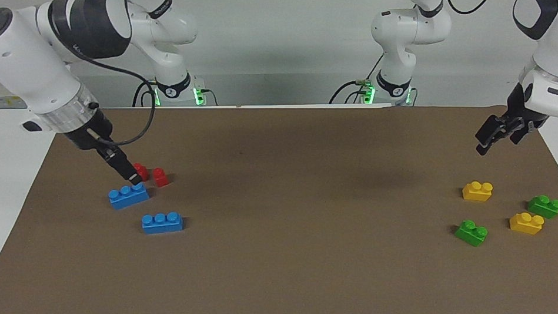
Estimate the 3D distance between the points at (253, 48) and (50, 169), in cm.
107.0
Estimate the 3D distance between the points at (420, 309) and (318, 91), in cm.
141.5
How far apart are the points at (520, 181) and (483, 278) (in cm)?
36.8
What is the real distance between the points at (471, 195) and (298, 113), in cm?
59.5
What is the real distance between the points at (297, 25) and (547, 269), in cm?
136.3
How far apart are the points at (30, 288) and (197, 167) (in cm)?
51.1
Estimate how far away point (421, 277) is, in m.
0.904
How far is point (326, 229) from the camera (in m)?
0.980
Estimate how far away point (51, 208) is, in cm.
99.4
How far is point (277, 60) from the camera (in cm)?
183.8
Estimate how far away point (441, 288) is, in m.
0.887
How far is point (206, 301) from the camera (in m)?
0.863
